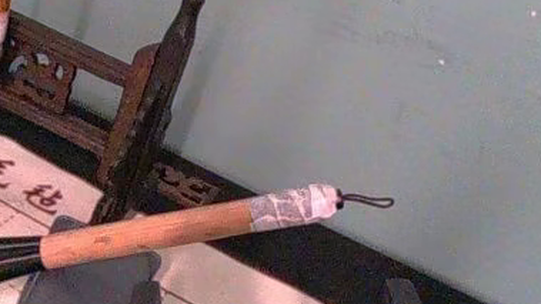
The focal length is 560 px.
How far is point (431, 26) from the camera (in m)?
0.379
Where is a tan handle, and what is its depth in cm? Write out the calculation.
Position in the image: (297, 206)
Opposite edges: (40, 254), (339, 199)
Size in the image = √((339 − 40)² + (254 − 199)²) = 304 px
Actual size ≈ 11.5 cm
Distance = focal length × actual size / size in the image = 560 × 11.5 / 304 = 21.2 cm
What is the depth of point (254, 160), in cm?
45.3
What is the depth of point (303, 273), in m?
0.387
